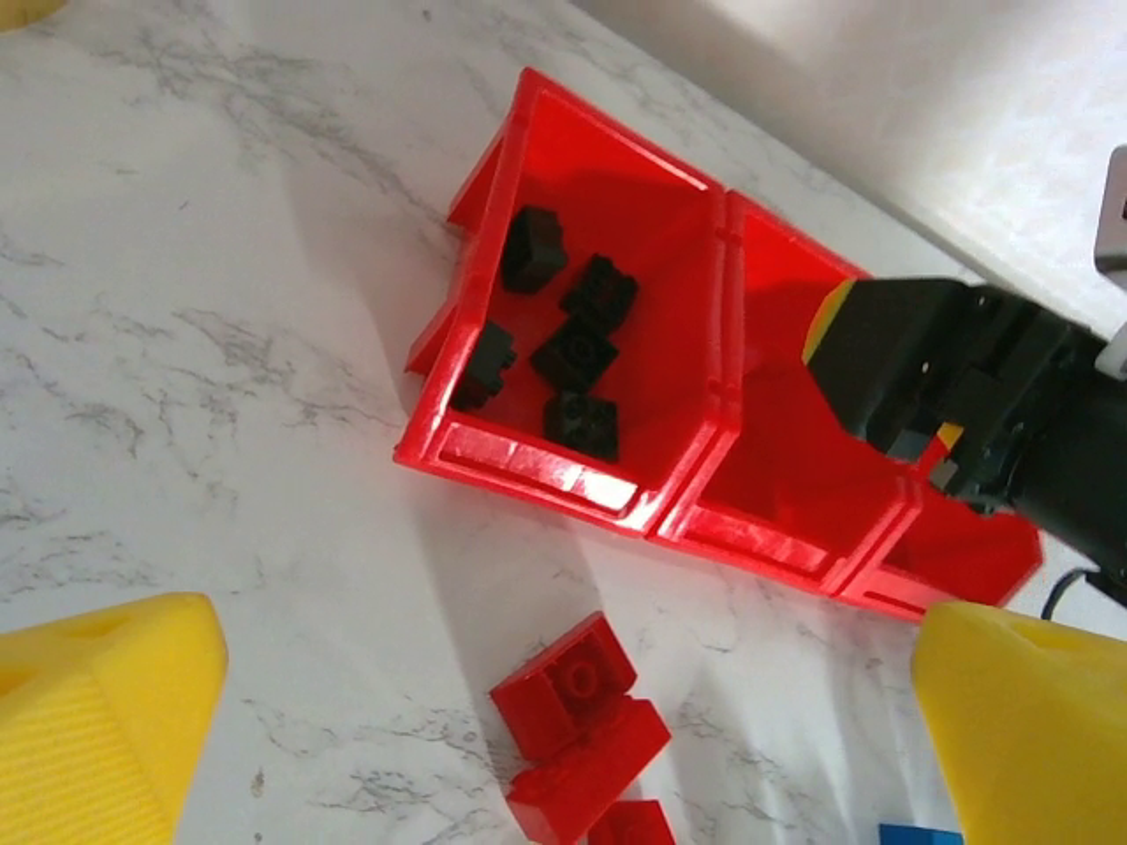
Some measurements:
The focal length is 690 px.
[request] How long is the red lego near (560,690) please (metres)? Return JSON.
[reply] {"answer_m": 0.057}
[request] To grasp the red lego near (560,690), what opening width is needed (metres)? Return JSON.
[reply] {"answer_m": 0.035}
[request] What is the depth value of the small black plastic brick near (534,256) (metres)? Return JSON.
[reply] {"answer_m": 0.334}
[request] How much distance separates the camera from the red lego near (560,690) (metres)? Return JSON.
[reply] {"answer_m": 0.281}
